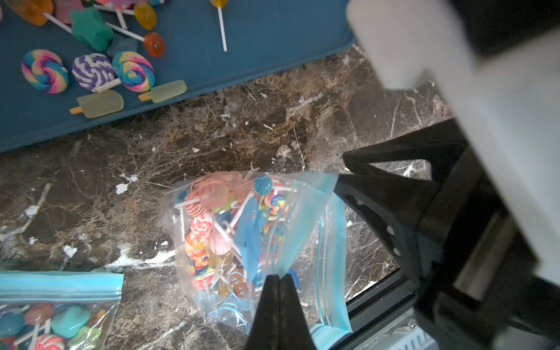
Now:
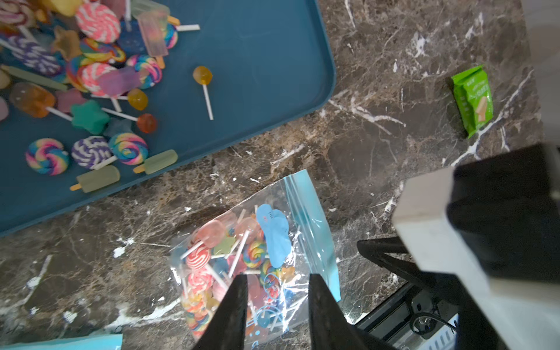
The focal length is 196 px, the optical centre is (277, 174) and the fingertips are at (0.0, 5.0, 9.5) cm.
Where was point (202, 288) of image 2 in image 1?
[206, 235]
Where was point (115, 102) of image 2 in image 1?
[121, 16]
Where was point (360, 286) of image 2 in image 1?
[370, 253]
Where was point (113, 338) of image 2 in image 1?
[114, 276]
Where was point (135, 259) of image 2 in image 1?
[138, 198]
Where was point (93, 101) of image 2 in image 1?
[94, 9]
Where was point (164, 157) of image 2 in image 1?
[172, 87]
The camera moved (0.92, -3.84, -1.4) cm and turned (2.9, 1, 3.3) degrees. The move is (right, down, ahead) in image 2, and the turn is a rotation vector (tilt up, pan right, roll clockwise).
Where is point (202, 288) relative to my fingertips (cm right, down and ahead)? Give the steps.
In image 1: (206, 235)
Lens distortion: small, but non-square pixels can throw off triangulation
Depth by eye ≈ 17.8 cm
Right of the camera ≈ -6.7 cm
Down from the camera ≈ 9.7 cm
Offset = (right, down, depth) - fingertips = (-6.7, 9.7, 17.8) - (0.0, 5.0, 9.5) = (-6.7, 4.7, 8.3) cm
Is that point where the fingertips would close? no
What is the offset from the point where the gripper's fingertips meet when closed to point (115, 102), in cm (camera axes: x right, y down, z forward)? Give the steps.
In image 1: (121, 16)
Lens distortion: small
With the camera's turn undone = (121, 16) rotated by (-2.9, -1, -3.3) degrees = (113, 39)
Shift in y = 39 - 102 = -63 px
Pixels from centre = 39 - 174 = -135 px
Depth = (focal length · move down - pixels from centre · move ahead) / shift = (196 · (-3.84) - (-135) · (-1.4)) / (-63) = (-752.64 - 189) / (-63) = -941.64 / (-63) = 14.9 cm
Right of the camera ≈ -12.3 cm
Down from the camera ≈ -5.2 cm
Offset = (right, down, depth) - fingertips = (-12.3, -5.2, 14.9) - (0.0, 5.0, 9.5) = (-12.3, -10.2, 5.4) cm
Is that point where the fingertips would close? no
